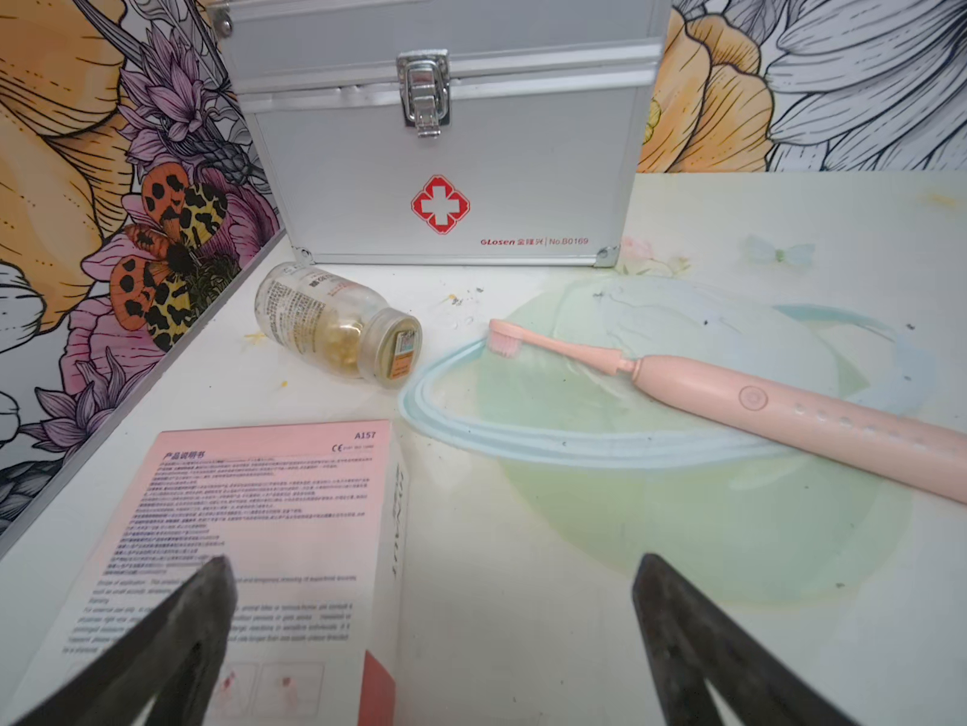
> Can you see if the pink box at (261, 535) is left of the fingertips?
yep
> Robot, how far forward along the tool axis is the pink electric toothbrush at (813, 427) from your fingertips? Measure in cm. Digits only.
7.6
> teleop check: sideways distance from claw to the pink electric toothbrush at (813, 427)? Measure in cm. Digits only. Count left as positive.
-15.7
